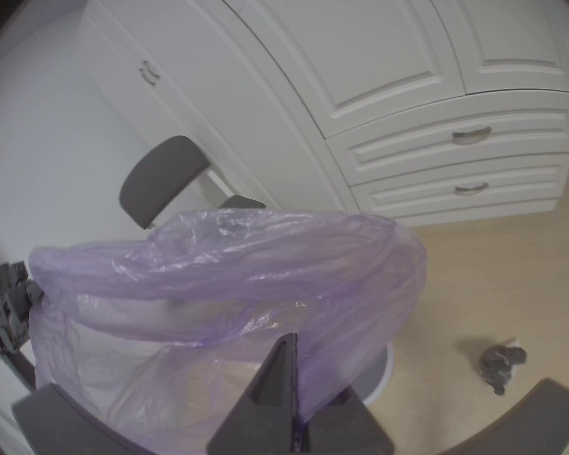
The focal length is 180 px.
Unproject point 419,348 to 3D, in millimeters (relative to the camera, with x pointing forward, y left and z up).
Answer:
(343, -366, -321)

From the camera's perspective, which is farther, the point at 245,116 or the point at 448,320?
the point at 245,116

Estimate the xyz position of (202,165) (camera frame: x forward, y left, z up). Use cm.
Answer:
(67.8, 32.8, 25.1)

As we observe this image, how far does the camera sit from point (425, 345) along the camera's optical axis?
0.34 m

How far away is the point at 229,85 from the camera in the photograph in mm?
465

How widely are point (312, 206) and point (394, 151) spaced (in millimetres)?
384

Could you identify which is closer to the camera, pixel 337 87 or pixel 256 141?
pixel 337 87

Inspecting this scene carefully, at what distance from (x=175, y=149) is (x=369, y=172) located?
71.5 centimetres

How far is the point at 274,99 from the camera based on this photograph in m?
0.46

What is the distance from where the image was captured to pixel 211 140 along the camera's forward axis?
65.8cm

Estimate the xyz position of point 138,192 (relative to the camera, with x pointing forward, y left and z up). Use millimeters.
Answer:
(589, 569, 148)

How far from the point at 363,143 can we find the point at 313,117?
16.1cm

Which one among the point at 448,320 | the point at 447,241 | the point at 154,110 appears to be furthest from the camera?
the point at 154,110

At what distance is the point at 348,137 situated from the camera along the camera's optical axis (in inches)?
18.43

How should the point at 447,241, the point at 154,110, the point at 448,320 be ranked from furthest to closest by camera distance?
the point at 154,110 → the point at 447,241 → the point at 448,320

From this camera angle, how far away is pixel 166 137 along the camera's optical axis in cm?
72.3

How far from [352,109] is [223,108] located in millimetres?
409

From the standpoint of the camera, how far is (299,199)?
744mm

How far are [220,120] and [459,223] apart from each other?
94.4 cm

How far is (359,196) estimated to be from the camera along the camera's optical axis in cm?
61.2

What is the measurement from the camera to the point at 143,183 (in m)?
0.59

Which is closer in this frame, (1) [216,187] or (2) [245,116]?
(2) [245,116]

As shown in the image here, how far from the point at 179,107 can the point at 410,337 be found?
110.7cm
